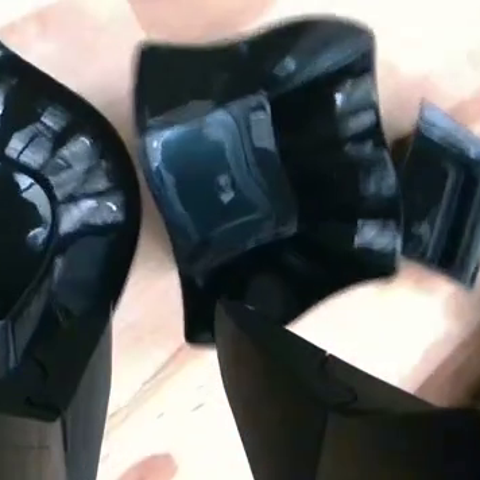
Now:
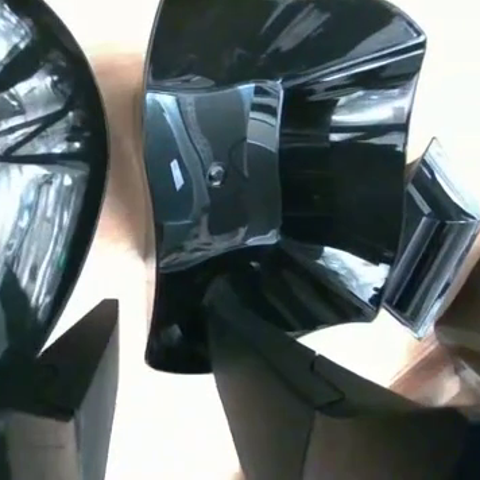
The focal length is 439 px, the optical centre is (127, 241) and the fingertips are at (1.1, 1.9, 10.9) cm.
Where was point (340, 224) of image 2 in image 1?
[347, 201]
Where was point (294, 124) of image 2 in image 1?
[285, 124]
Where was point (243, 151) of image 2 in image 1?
[243, 158]
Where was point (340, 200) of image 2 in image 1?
[342, 180]
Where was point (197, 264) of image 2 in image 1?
[219, 261]
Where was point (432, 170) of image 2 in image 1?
[431, 130]
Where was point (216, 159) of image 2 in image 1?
[221, 170]
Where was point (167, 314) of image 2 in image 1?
[195, 301]
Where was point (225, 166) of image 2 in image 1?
[231, 174]
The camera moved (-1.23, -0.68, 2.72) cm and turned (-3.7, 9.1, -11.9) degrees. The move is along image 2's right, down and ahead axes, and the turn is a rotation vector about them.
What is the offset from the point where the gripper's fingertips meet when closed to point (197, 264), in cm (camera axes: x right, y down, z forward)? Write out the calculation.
Match in image 1: (219, 261)
Lens distortion: small
With the camera's turn undone = (219, 261) rotated by (3.7, -9.1, 11.9) degrees = (145, 244)
Parallax in x = 145 - 197 = -52 px
Pixels from centre = 145 - 127 = 18 px
Depth = (focal length * move right - pixels from centre * move ahead) / parallax = (439 * (-1.23) - 18 * 2.72) / (-52) = (-539.97 - 48.96) / (-52) = -588.93 / (-52) = 11.3 cm
Right of the camera = (x - centre x) * depth / focal length = (197 - 127) * 11.3 / 439 = 1.8 cm
Down from the camera = (y - centre y) * depth / focal length = (264 - 241) * 11.3 / 439 = 0.6 cm
From the fingertips = (right, down, depth) - fingertips = (1.8, 0.6, 11.3) - (1.1, 1.9, 10.9) = (0.7, -1.3, 0.4) cm
Between the fingers? maybe
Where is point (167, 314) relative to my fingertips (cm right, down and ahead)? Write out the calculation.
Match in image 1: (195, 301)
Lens distortion: small
With the camera's turn undone = (195, 301) rotated by (3.7, -9.1, 11.9) degrees = (114, 277)
Parallax in x = 114 - 167 = -53 px
Pixels from centre = 114 - 127 = -13 px
Depth = (focal length * move right - pixels from centre * move ahead) / parallax = (439 * (-1.23) - (-13) * 2.72) / (-53) = (-539.97 - (-35.36)) / (-53) = -504.61 / (-53) = 9.5 cm
Right of the camera = (x - centre x) * depth / focal length = (167 - 127) * 9.5 / 439 = 0.9 cm
Down from the camera = (y - centre y) * depth / focal length = (314 - 241) * 9.5 / 439 = 1.6 cm
From the fingertips = (right, down, depth) - fingertips = (0.9, 1.6, 9.5) - (1.1, 1.9, 10.9) = (-0.2, -0.3, -1.4) cm
Between the fingers? yes
